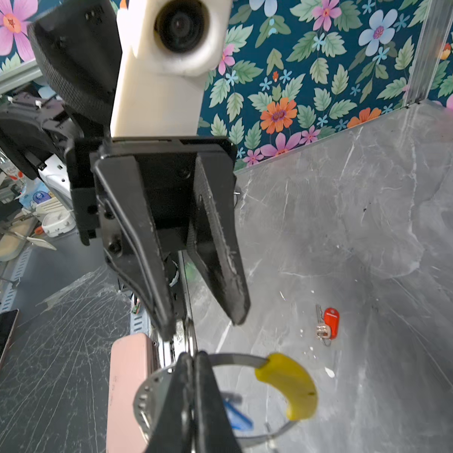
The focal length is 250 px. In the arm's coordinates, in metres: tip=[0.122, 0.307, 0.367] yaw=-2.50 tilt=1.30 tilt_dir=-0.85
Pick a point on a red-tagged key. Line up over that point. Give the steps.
Red-tagged key: pixel (330, 319)
Spot straight below the gripper: below the picture
Offset right in the picture ≈ 0.130 m
Offset up in the picture ≈ 0.157 m
Picture right, in the arm's axes = (cos(yaw), sin(yaw)) = (cos(-2.50), sin(-2.50)) = (-0.801, -0.598)
Picture up, in the arm's axes = (-sin(yaw), cos(yaw)) = (0.598, -0.801)
Move = offset right * picture right + offset up * picture up = 0.130 * (-0.801, -0.598) + 0.157 * (0.598, -0.801) = (-0.010, -0.203) m
Goal = tip + move = (0.122, 0.307) + (-0.010, -0.203) = (0.112, 0.104) m
Distance to move = sqrt((-0.010)^2 + (-0.203)^2) = 0.203 m
Lined up to begin with (within 0.02 m)? 0.203 >= 0.02, so no
